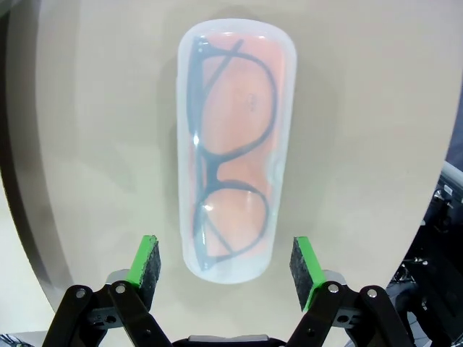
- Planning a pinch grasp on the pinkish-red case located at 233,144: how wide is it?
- 68 millimeters
